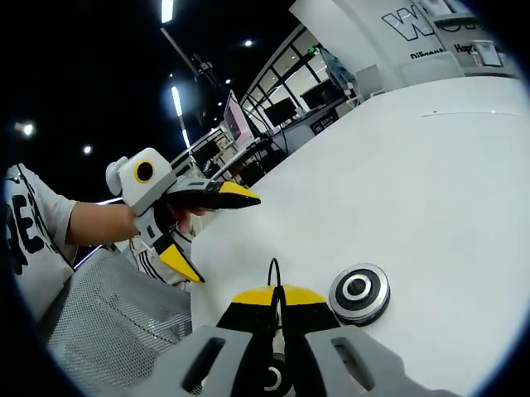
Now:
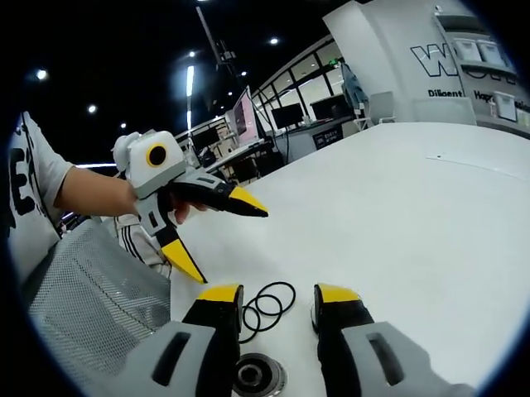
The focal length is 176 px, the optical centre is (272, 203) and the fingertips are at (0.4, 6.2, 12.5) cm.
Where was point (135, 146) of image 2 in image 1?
[123, 168]
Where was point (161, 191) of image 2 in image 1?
[156, 204]
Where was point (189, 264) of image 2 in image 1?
[184, 265]
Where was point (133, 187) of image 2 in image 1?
[130, 206]
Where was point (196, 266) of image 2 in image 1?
[192, 266]
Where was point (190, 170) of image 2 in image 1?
[181, 179]
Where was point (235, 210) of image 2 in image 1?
[229, 205]
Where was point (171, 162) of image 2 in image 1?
[159, 175]
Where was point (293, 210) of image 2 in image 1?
[298, 198]
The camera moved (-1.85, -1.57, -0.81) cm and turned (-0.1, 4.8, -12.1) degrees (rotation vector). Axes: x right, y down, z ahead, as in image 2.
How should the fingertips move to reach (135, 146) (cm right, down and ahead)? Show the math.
Match in image 1: (123, 168)
Lens distortion: too large to triangulate
Depth by eye ≈ 14.7 cm
Right of the camera ≈ -15.5 cm
Down from the camera ≈ -6.4 cm
From the fingertips = (right, down, depth) - fingertips = (-15.5, -6.4, 14.7) - (0.4, 6.2, 12.5) = (-15.9, -12.6, 2.2) cm
Between the fingers? no
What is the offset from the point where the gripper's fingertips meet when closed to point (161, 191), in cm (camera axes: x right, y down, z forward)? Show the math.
Match in image 1: (156, 204)
Lens distortion: too large to triangulate
Depth by eye ≈ 19.0 cm
Right of the camera ≈ -14.0 cm
Down from the camera ≈ -1.5 cm
From the fingertips = (right, down, depth) - fingertips = (-14.0, -1.5, 19.0) - (0.4, 6.2, 12.5) = (-14.4, -7.7, 6.5) cm
Between the fingers? no
